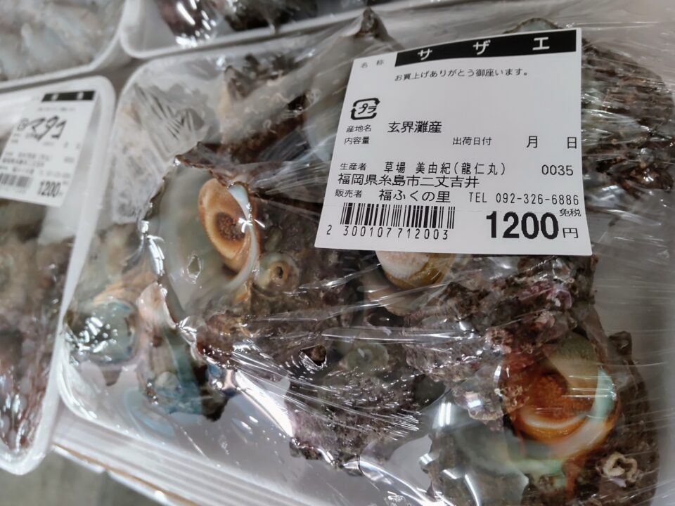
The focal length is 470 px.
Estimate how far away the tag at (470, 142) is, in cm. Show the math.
Opposite edges: (331, 154), (582, 154)
True size ~ 5.7 cm
Size in the image = 582 - 331 = 251 px
Depth = focal length * true size / size in the image = 470 * 5.7 / 251 = 10.7 cm
